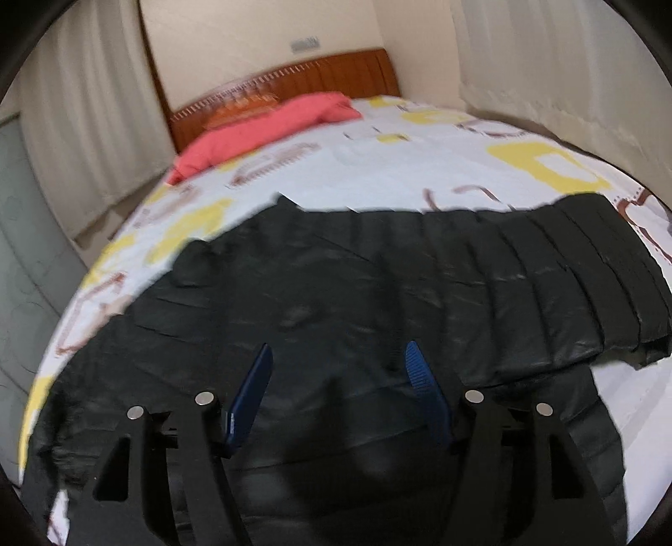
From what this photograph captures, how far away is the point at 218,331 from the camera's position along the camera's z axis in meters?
0.207

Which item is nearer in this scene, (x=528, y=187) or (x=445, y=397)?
(x=445, y=397)

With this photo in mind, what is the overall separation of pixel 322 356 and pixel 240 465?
0.094 meters

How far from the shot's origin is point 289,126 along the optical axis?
0.880 m

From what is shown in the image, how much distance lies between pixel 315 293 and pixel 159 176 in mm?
1728

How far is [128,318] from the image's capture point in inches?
9.69

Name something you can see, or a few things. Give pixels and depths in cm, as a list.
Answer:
- black puffer coat (378, 269): 22.1 cm
- headboard (319, 76): 113.0 cm

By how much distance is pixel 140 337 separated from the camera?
0.714ft

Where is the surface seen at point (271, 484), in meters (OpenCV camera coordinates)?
(-0.040, 0.114, 0.111)

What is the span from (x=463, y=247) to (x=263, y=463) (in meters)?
0.221

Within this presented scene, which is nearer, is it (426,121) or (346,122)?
(426,121)

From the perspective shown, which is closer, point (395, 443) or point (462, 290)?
point (395, 443)

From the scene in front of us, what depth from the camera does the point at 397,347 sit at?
0.164 meters

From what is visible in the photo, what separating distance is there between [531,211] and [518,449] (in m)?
0.234

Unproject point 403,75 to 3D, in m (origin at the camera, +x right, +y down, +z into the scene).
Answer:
(0.350, -1.161, 1.071)

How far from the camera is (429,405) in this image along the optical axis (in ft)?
0.275

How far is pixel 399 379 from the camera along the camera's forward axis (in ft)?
0.481

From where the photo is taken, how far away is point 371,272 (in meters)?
0.220
